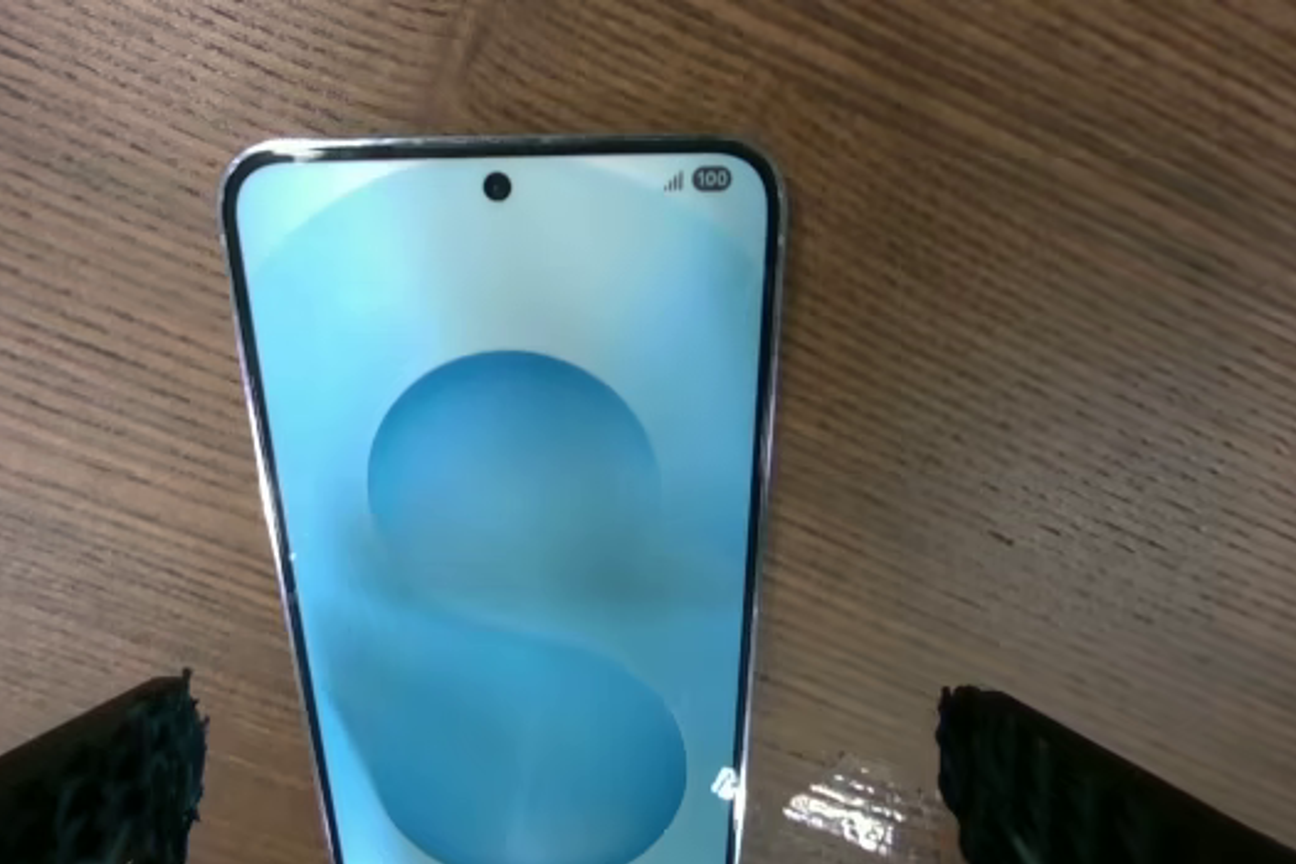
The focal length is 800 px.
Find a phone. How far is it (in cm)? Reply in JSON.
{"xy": [504, 292], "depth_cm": 10.4}
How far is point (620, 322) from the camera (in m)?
0.10
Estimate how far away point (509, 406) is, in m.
0.11
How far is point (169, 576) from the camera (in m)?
0.12
